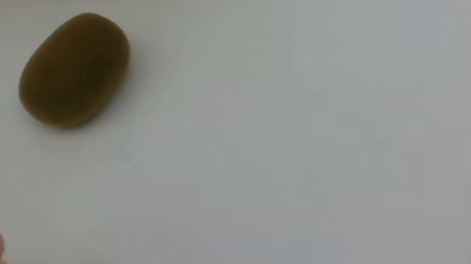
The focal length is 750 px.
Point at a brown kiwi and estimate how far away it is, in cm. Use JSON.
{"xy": [73, 70], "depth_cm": 45.5}
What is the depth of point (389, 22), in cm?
50.4
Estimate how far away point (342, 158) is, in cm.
43.6
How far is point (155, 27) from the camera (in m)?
0.518
